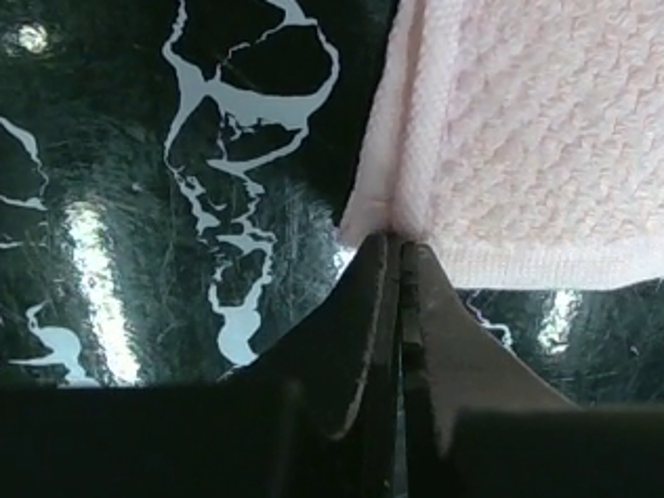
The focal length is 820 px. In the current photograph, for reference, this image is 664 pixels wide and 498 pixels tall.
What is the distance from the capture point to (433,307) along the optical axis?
0.11m

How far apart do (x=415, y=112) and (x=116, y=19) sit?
4.7 cm

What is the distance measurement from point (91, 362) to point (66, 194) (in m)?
0.04

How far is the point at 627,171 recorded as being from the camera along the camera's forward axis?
0.14m

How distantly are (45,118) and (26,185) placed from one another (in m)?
0.01

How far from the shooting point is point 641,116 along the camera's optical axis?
0.446 feet

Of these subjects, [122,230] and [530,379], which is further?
[122,230]

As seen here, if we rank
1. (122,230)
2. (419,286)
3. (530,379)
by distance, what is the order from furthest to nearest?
(122,230)
(419,286)
(530,379)

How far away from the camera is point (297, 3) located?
0.12 metres

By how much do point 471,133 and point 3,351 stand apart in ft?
0.31

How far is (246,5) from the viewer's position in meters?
0.12

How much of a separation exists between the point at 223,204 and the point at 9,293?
4.1 cm

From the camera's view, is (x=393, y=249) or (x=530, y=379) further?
(x=393, y=249)

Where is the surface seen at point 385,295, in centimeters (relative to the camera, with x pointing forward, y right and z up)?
(12.4, 0.8, -0.7)

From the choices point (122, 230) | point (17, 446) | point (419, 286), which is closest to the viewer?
point (17, 446)

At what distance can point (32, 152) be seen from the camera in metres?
0.13

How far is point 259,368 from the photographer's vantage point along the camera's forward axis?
0.305ft

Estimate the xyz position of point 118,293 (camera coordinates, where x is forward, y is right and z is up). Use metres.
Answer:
(0.155, -0.038, -0.008)

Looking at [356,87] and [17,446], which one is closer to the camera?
[17,446]

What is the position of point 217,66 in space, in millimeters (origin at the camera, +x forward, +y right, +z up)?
(124, -17, 28)

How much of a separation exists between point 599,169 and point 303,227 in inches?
2.14

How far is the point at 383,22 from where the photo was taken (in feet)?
0.40

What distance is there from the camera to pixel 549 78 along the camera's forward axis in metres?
0.13
